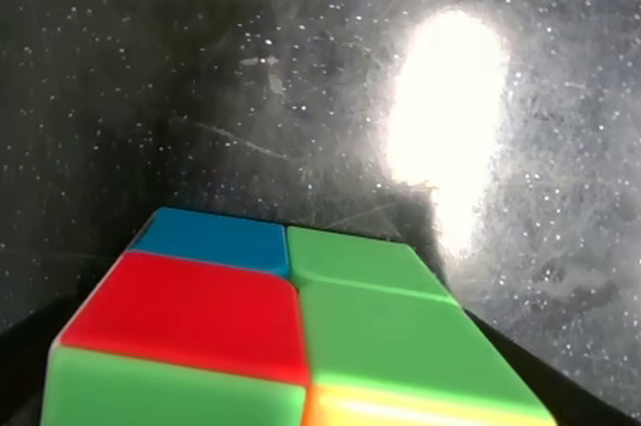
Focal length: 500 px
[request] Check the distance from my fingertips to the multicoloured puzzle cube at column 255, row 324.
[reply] The Euclidean distance from the gripper fingertips to the multicoloured puzzle cube at column 255, row 324 is 4.4 cm.
